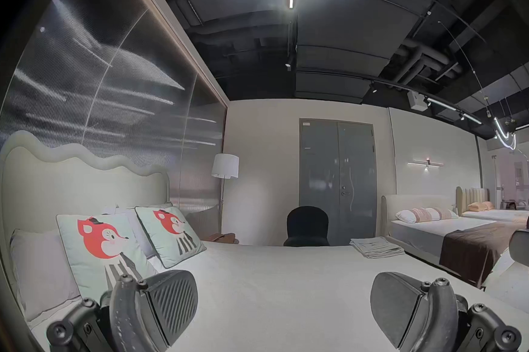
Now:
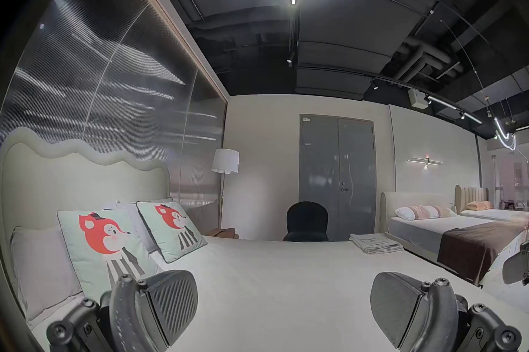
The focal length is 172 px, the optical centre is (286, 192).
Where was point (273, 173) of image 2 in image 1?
[273, 177]
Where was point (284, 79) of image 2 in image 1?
[283, 84]
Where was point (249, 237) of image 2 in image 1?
[249, 242]
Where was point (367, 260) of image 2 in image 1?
[368, 264]
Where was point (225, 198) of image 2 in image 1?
[225, 203]
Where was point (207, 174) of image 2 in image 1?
[207, 179]
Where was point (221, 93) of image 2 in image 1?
[221, 98]
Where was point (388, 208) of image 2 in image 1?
[389, 211]
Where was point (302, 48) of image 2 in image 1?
[301, 52]
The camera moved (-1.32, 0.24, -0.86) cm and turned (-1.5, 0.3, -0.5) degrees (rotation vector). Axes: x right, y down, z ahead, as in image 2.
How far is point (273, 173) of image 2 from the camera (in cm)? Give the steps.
Match in image 1: (273, 177)
Lens distortion: small
Without the rotation = (273, 177) rotated by (1.5, -0.3, 0.5) degrees = (272, 172)
Shift in x = 272 − 273 = -1 px, too small to triangulate
Depth by eye ≈ 286.9 cm
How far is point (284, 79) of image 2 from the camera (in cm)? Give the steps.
Match in image 1: (283, 84)
Lens distortion: too large to triangulate
Depth by eye ≈ 288.4 cm
